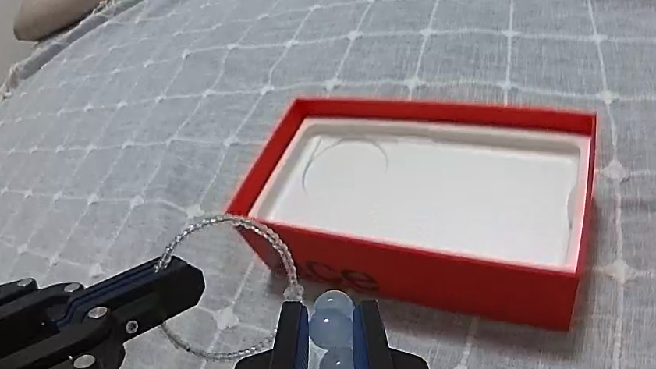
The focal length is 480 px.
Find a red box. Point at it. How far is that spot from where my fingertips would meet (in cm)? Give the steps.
Where the fingertips would meet: at (336, 326), depth ≈ 12.9 cm
Red box: at (484, 145), depth ≈ 24.4 cm
Ahead = object depth - fingertip depth = 24.4 - 12.9 = 11.5 cm
Right of the fingertips ≈ 7.9 cm
Down from the fingertips ≈ -6.2 cm
Straight-line distance = √(ahead² + right² + down²) = √(11.5² + 7.9² + (-6.2)²) = 15.3 cm
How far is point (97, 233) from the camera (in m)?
0.377
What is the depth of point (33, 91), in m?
0.697
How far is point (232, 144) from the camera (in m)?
0.385
